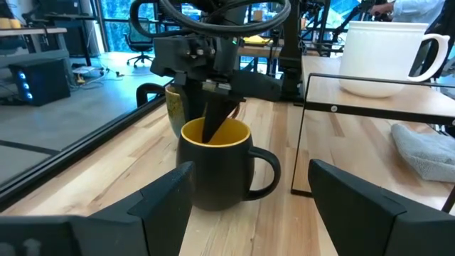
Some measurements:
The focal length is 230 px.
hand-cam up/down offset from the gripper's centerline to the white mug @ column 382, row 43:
6.1 cm up
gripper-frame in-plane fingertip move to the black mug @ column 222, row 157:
1.9 cm left / 6.4 cm down
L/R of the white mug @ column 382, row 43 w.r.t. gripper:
Right
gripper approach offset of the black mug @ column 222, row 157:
14.1 cm
